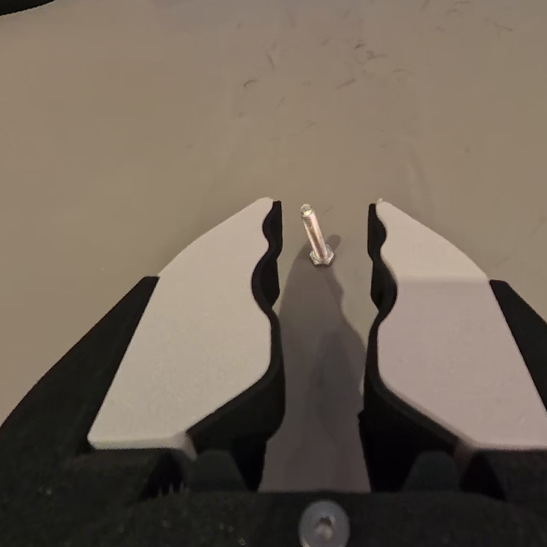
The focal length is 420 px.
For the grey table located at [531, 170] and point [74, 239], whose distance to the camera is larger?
point [74, 239]
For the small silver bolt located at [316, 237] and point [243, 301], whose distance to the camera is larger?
small silver bolt located at [316, 237]
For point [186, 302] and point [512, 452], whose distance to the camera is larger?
point [186, 302]
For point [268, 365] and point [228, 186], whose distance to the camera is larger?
point [228, 186]
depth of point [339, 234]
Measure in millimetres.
190
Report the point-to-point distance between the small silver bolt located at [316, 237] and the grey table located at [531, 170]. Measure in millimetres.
107
